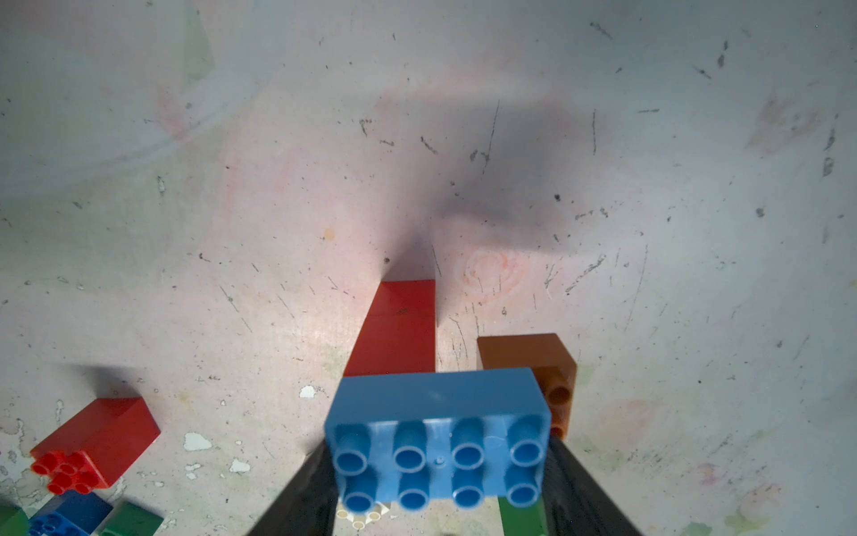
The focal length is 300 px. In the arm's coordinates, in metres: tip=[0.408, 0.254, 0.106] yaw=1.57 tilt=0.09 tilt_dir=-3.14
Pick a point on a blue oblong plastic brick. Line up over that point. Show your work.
Blue oblong plastic brick: pixel (465, 425)
Spot straight below the gripper: (435, 448)
Offset right in the image ≈ 0.008 m
Offset up in the image ≈ 0.020 m
Image right, in the arm's axes = (cos(yaw), sin(yaw)) = (cos(1.57), sin(1.57)) = (0.001, 1.000)
Image up, in the arm's axes = (-sin(yaw), cos(yaw)) = (-1.000, 0.001)
Move = offset right × image right + offset up × image up = 0.008 × (0.001, 1.000) + 0.020 × (-1.000, 0.001) = (-0.020, 0.008) m
New position = tip + move = (0.408, 0.254) + (-0.020, 0.008) = (0.388, 0.262) m
Length of the move = √((-0.020)² + 0.008²) = 0.022 m
Lined up before moving (within 0.02 m)? 0.022 ≥ 0.02, so no
